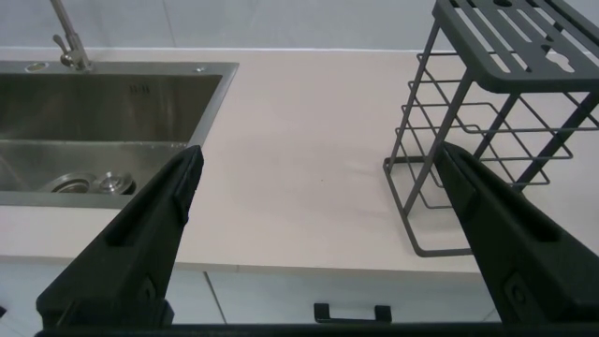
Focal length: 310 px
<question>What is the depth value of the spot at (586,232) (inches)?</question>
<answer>12.6 in</answer>
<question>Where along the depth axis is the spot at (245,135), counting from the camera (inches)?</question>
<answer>17.8 in</answer>
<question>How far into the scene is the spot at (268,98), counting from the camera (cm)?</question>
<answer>52.9 cm</answer>
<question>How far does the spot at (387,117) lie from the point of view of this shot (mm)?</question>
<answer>493 mm</answer>
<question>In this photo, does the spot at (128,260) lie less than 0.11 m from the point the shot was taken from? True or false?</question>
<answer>True</answer>
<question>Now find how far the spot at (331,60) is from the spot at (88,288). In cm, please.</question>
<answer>64.5 cm</answer>
